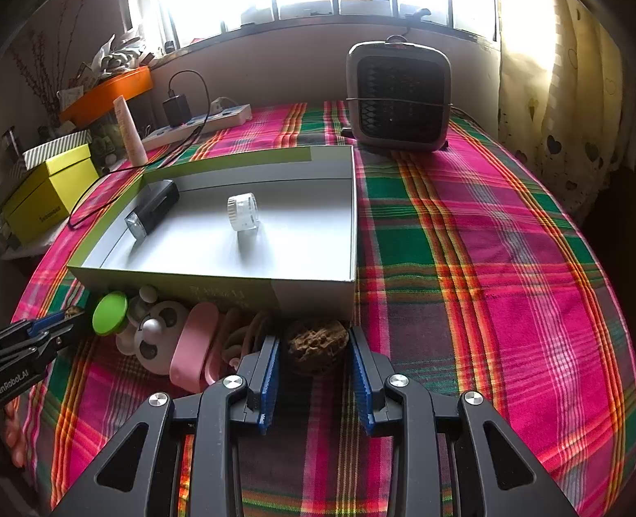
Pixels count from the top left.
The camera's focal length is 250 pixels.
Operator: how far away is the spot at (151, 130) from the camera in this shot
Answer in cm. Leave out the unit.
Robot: 52.9
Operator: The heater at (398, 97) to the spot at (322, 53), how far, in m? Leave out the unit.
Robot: 0.382
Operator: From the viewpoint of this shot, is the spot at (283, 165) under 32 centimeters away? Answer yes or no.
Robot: Yes
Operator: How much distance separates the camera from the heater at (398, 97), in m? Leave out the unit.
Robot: 0.220
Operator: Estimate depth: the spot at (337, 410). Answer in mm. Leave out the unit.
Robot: 103
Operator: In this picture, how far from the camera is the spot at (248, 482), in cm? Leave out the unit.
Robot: 7.9
